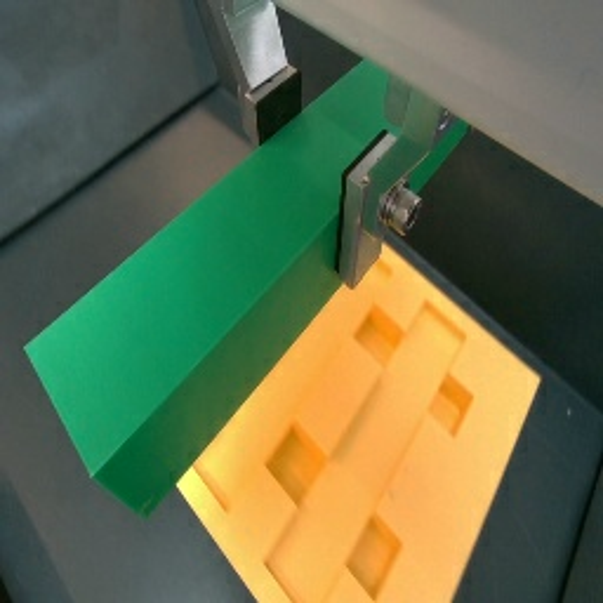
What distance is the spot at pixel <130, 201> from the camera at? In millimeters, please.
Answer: roughly 419 millimeters
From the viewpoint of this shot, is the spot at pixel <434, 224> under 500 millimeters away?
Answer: yes
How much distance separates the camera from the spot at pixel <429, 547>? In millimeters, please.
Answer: roughly 236 millimeters
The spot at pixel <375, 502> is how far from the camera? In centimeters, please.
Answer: roughly 25.5 centimeters
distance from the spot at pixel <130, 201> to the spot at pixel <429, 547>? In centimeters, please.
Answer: roughly 38.9 centimeters
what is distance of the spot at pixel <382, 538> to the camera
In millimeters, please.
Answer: roughly 256 millimeters
